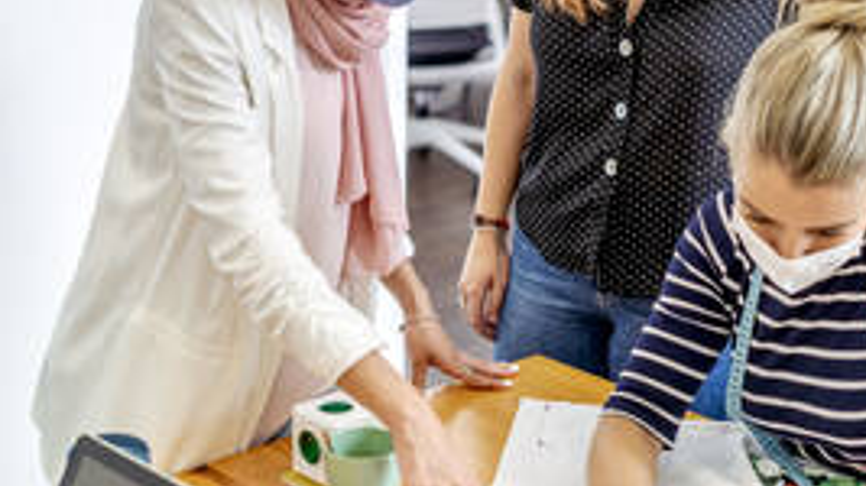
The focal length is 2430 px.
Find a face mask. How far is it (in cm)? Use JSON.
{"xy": [796, 267], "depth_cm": 224.5}
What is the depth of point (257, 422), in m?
2.49
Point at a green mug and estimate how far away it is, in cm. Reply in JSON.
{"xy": [361, 484], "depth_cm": 220.3}
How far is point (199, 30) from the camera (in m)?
2.37
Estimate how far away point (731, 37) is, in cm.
269.2
